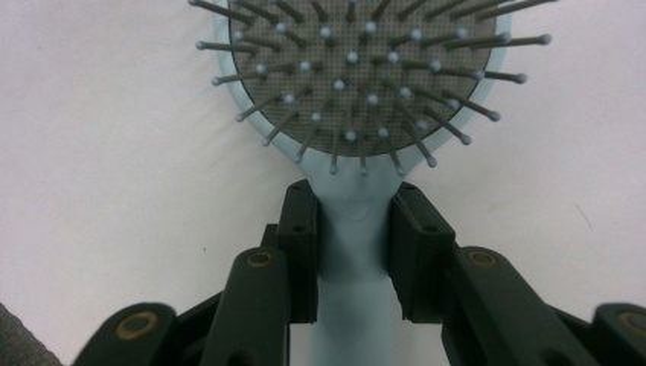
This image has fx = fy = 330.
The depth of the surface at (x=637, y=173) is 11 centimetres.
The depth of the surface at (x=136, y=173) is 11 centimetres.
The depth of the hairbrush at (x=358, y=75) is 7 centimetres.
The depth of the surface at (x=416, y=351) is 12 centimetres.
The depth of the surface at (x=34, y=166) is 11 centimetres.
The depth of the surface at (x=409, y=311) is 8 centimetres.
